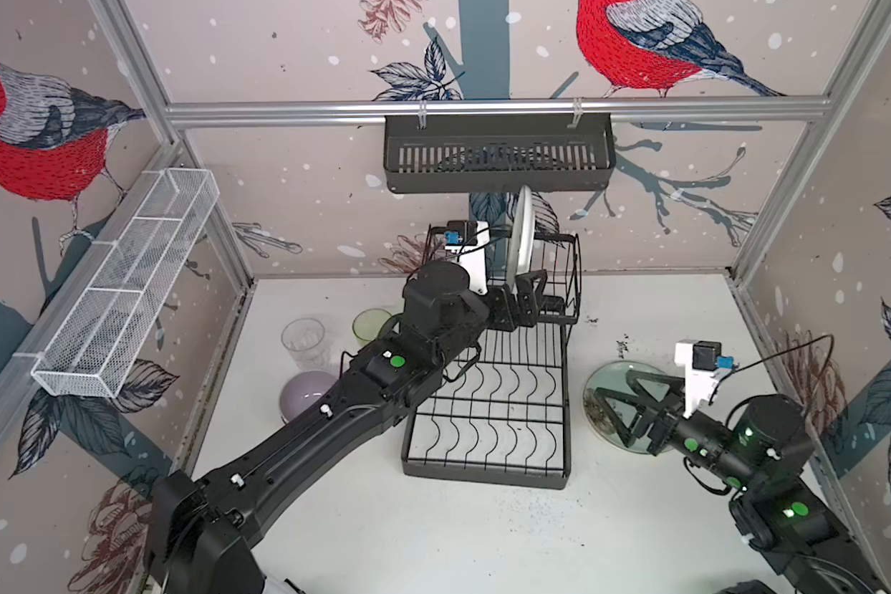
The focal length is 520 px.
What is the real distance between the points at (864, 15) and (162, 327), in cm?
131.3
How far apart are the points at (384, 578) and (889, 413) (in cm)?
83.9
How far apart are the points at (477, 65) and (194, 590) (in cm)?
86.9
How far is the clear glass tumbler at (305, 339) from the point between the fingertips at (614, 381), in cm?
65.0
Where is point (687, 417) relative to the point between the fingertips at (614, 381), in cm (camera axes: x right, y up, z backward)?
6.9, -3.5, 7.5
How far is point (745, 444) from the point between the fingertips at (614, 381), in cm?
18.6
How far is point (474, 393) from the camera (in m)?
0.998
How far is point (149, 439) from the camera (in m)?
0.928
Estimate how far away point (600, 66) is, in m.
0.924
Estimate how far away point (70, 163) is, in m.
0.757
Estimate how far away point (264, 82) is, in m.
0.928
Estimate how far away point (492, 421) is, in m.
0.963
